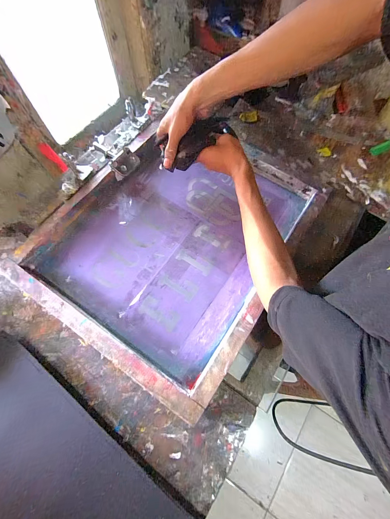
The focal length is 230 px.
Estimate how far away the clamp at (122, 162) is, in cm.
52.1
